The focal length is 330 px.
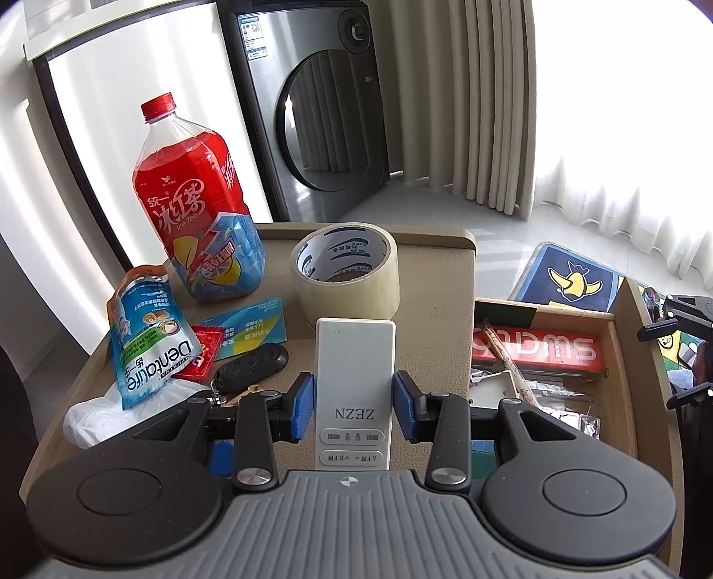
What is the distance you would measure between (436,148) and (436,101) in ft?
0.653

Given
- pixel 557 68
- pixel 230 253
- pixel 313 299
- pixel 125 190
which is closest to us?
pixel 313 299

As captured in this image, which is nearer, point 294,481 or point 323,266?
point 294,481

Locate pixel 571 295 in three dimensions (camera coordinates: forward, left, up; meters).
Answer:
(0.805, -0.630, 0.006)

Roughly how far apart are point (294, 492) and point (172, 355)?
26.8 centimetres

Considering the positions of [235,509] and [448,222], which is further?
[448,222]

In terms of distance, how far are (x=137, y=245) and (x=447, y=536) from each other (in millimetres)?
905

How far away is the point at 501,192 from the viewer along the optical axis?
1114 millimetres

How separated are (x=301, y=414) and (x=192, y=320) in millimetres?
263

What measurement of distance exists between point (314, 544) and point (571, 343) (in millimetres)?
389

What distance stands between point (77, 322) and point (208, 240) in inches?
31.72

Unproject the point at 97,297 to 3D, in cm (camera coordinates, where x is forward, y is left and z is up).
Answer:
(75.2, 73.3, 0.0)

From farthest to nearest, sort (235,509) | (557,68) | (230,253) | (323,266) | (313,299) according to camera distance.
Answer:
1. (557,68)
2. (323,266)
3. (230,253)
4. (313,299)
5. (235,509)

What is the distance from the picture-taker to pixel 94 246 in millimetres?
687

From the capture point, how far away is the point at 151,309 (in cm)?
29.6

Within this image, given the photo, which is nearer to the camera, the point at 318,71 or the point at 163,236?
the point at 163,236

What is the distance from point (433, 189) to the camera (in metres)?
1.345

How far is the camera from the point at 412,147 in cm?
128.2

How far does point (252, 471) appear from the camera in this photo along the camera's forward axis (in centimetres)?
6.2

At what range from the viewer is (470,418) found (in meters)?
0.089

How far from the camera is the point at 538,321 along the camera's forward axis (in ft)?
1.128

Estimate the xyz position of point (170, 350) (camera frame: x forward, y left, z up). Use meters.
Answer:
(0.276, 0.169, -0.049)

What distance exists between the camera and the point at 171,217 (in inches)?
10.04
